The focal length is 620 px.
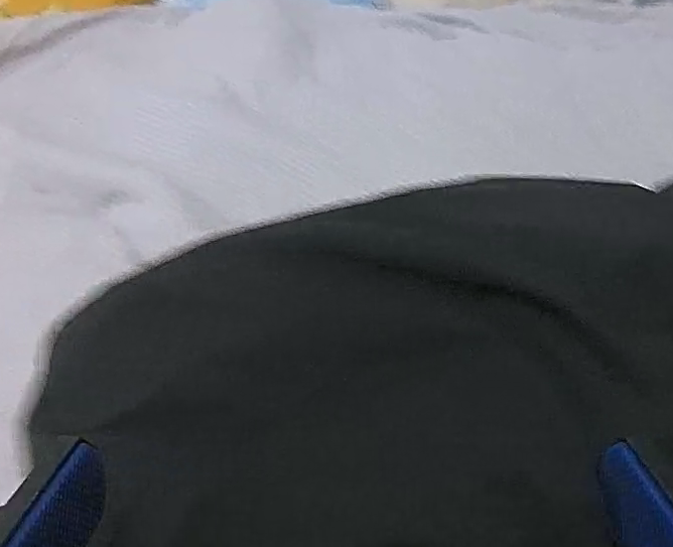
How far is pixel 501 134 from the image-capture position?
1.626ft

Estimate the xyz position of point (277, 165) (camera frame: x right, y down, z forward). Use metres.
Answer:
(-0.045, -0.082, 0.469)

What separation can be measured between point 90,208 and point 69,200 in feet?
0.086

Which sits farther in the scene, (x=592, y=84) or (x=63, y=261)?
(x=592, y=84)

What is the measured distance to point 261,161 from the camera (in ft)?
1.547

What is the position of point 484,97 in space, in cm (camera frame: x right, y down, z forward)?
(13.6, -16.3, 54.6)

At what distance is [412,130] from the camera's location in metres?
0.505

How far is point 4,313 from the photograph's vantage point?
36.9 cm

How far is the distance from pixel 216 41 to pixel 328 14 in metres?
0.139

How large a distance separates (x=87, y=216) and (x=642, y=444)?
0.417 metres

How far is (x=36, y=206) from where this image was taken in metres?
0.451

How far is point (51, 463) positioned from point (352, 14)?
0.677 m

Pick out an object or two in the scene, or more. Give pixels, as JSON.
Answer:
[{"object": "black garment", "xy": [463, 367]}]

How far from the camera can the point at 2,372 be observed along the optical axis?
1.089 feet

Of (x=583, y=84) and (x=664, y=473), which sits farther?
(x=583, y=84)

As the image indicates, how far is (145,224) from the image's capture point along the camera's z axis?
16.31 inches

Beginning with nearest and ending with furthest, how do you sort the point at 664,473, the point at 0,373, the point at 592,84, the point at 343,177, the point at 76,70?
1. the point at 664,473
2. the point at 0,373
3. the point at 343,177
4. the point at 592,84
5. the point at 76,70

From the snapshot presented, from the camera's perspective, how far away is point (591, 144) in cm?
48.0
